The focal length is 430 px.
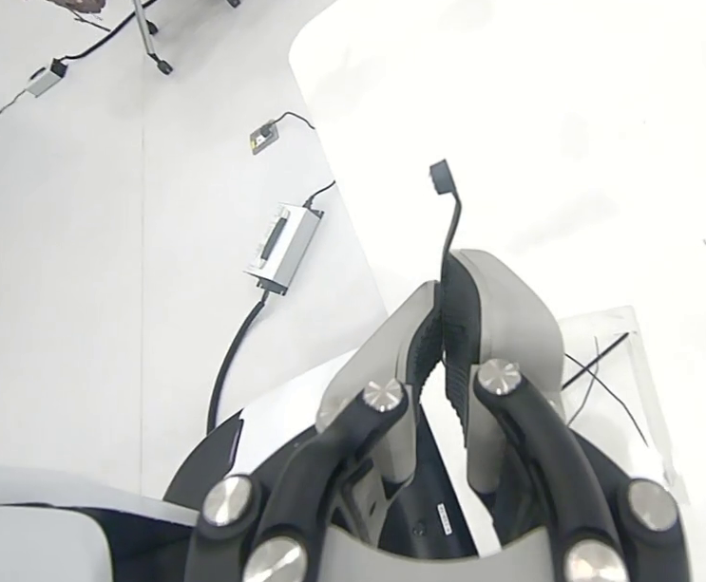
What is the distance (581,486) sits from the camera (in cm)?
6.2

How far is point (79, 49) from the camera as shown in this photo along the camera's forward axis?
9.814 feet

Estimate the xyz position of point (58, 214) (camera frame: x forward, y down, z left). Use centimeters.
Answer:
(234.5, -37.4, 133.8)

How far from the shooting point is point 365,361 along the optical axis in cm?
10.3

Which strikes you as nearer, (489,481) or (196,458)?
(489,481)

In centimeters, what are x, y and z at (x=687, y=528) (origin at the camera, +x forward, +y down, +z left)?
(18.3, 11.8, -16.5)

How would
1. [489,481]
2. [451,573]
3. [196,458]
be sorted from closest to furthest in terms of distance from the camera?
1. [451,573]
2. [489,481]
3. [196,458]

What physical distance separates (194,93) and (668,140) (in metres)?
2.263

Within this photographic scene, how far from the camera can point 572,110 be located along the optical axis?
0.951 ft

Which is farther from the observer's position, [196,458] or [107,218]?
[107,218]

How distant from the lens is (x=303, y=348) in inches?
48.81

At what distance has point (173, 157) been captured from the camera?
202.0 cm

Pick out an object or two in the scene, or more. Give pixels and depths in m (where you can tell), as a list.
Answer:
- white table (654, 43): 0.269 m
- thin black zip tie (453, 214)

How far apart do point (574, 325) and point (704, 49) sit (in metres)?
0.221

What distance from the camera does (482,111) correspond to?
0.337 meters

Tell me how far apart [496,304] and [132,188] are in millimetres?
2258

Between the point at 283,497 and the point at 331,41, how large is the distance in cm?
52.2

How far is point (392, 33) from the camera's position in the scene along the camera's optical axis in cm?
43.4
